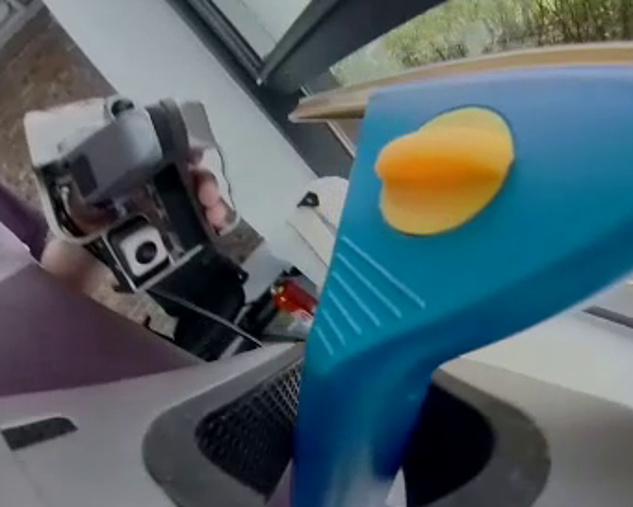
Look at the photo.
Q1. How far back from the lens is the spot at (x=327, y=459) (cm)? Reply in plain English.
A1. Around 7.7 cm.

Q2. How much distance separates the camera from the spot at (x=511, y=405) (cm)? Reply in plain English.
A2. Maybe 5.4 cm.

Q3. I'd like the distance from the camera to the spot at (x=268, y=426). Measure in cm. Reply in plain English.
A3. 8.0 cm, roughly.

Q4. Is the spot at (x=305, y=424) further away from the camera than the spot at (x=255, y=25)? Yes or no?
A4. no

Q5. How far away does the spot at (x=162, y=121) sit from the point where this was shot (cm)? Reply in plain English.
A5. Maybe 11.1 cm.

Q6. What's the range from the camera to the spot at (x=366, y=454) (cm)? Reply in plain English.
A6. Roughly 7.6 cm.

